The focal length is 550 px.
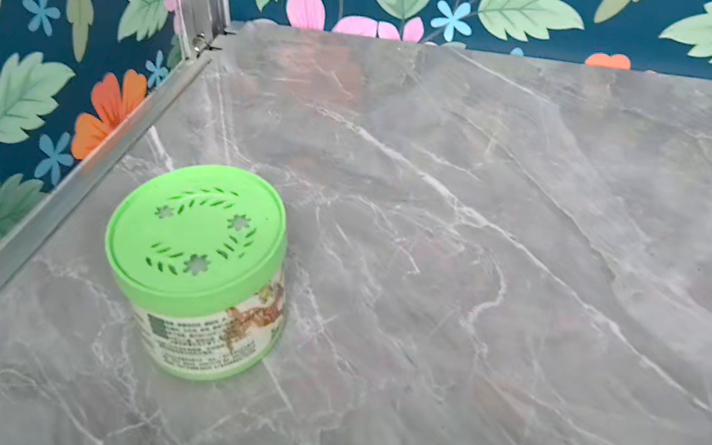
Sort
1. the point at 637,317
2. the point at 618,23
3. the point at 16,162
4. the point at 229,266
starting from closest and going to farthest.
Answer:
the point at 229,266
the point at 637,317
the point at 16,162
the point at 618,23

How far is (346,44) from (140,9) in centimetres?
16.5

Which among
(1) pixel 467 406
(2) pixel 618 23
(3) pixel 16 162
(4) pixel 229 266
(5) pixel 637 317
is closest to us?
(4) pixel 229 266

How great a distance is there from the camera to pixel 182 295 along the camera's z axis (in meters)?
0.194

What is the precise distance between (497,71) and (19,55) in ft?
1.075

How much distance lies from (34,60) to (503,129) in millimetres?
296

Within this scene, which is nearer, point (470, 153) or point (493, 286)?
point (493, 286)

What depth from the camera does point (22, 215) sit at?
1.088 ft

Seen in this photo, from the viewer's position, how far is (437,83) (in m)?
0.403

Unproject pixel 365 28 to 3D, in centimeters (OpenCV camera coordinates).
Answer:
(0.7, -15.7, 45.9)

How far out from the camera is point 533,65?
42.5cm

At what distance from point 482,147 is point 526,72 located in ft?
0.357

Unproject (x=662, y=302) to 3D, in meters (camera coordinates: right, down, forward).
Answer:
(0.138, 0.033, 0.260)

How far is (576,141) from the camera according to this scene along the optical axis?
1.145 feet

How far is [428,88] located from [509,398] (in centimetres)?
23.3

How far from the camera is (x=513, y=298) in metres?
0.260

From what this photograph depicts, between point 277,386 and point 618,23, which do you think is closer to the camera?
point 277,386

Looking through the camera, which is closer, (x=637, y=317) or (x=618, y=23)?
(x=637, y=317)

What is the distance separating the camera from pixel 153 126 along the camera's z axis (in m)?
0.365

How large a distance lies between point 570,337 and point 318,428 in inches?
4.49

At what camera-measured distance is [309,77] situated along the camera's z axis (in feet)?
1.346

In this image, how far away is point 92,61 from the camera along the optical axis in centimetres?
36.0

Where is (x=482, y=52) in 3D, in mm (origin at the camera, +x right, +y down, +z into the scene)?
(102, -130, 440)
